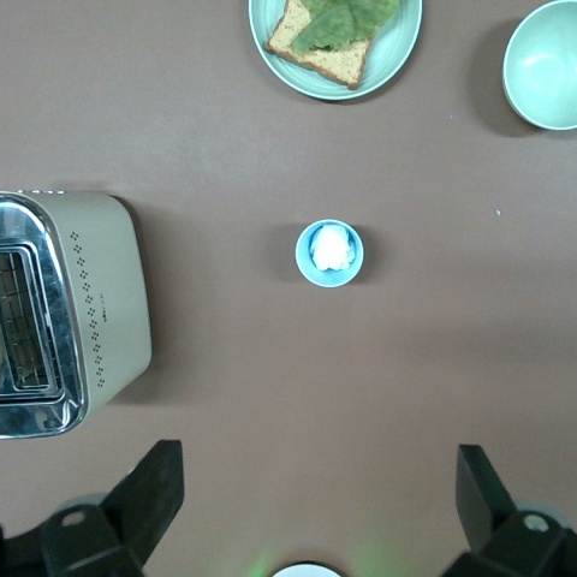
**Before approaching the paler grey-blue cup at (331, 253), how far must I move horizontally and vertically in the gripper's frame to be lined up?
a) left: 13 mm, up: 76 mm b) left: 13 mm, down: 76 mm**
a

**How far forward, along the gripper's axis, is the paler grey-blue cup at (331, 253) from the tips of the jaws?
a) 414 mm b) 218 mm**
a

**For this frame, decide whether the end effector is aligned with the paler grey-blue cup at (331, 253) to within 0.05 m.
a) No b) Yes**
a

